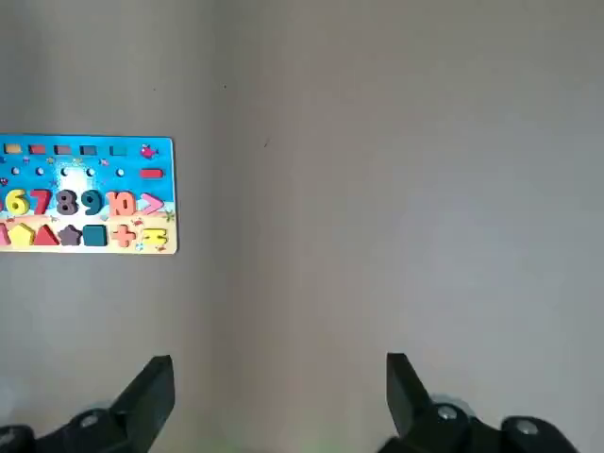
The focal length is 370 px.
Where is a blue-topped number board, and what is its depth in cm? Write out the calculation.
Pixel: (80, 193)
Edges: (87, 252), (89, 136)
Span in pixels = √((89 - 87)² + (252 - 136)²) = 116 px
Actual span ≈ 17.8 cm
Depth = focal length × actual span / span in pixels = 370 × 17.8 / 116 = 56.8 cm
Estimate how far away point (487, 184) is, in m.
0.55
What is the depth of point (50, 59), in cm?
52.0
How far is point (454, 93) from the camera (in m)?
0.53
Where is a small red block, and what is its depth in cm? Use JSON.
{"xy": [44, 238], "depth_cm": 56.3}
